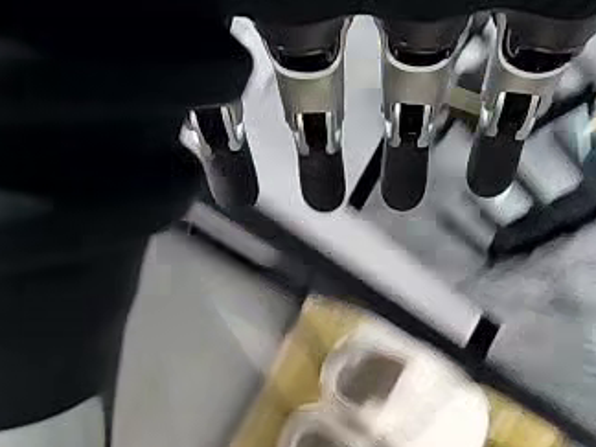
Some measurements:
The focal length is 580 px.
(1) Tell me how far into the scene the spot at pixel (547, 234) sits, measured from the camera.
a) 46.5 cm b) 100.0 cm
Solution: b
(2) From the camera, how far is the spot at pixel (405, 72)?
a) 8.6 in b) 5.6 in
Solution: b
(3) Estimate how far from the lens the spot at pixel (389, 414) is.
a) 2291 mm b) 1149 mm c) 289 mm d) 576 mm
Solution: d
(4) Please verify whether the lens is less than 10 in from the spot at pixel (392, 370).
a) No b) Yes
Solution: a
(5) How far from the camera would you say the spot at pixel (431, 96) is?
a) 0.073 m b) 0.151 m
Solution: b
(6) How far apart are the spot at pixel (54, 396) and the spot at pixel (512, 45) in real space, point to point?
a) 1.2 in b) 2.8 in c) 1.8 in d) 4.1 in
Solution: d
